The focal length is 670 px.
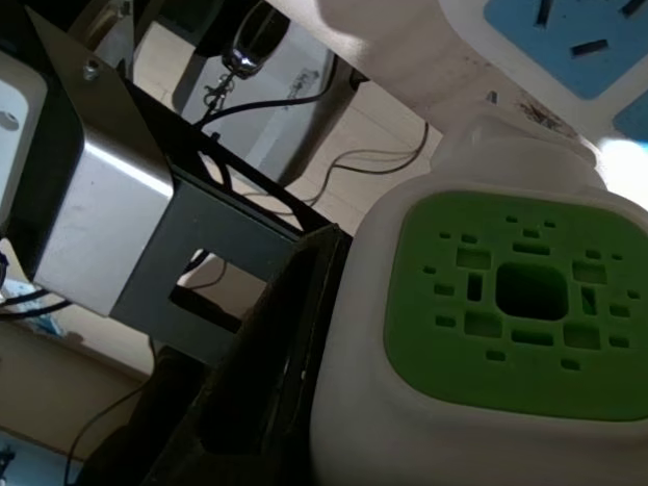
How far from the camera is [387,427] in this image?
0.07m

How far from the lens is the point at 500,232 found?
0.301 ft

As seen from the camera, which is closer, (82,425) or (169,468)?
(169,468)

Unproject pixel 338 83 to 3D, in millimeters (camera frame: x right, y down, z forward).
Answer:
(19, -183, 800)

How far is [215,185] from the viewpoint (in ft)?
1.29

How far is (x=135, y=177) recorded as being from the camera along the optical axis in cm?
38.2

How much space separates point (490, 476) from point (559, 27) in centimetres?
11.1

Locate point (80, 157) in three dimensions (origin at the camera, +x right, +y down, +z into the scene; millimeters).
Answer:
(-124, -43, 378)

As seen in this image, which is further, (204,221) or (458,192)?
(204,221)

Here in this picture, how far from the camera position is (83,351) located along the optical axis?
192.3cm

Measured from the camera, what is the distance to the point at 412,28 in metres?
0.19

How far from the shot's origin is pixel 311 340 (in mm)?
95

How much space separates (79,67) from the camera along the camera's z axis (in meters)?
0.40

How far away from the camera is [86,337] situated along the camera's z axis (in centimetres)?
190.2

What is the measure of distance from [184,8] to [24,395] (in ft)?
3.96

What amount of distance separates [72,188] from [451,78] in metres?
0.26

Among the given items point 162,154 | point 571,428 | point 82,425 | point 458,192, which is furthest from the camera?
point 82,425

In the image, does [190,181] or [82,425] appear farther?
[82,425]

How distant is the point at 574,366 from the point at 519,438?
12 millimetres

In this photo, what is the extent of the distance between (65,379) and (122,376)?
0.474ft

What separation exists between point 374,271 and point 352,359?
0.045 feet

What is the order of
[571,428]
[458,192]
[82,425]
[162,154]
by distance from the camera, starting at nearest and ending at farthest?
1. [571,428]
2. [458,192]
3. [162,154]
4. [82,425]

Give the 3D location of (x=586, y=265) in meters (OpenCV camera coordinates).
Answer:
(0.035, 0.003, 0.087)
